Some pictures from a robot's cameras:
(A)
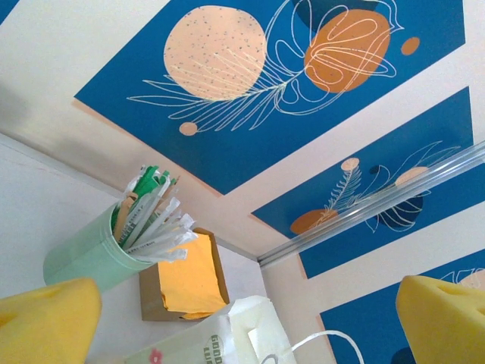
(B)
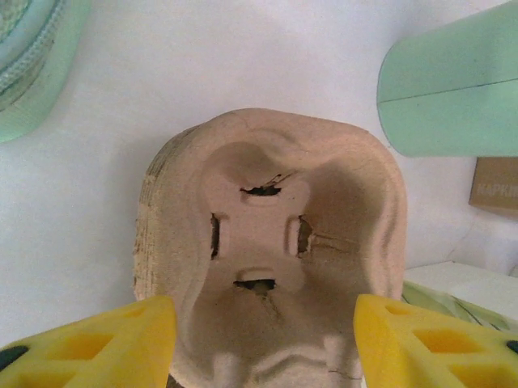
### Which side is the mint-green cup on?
Right

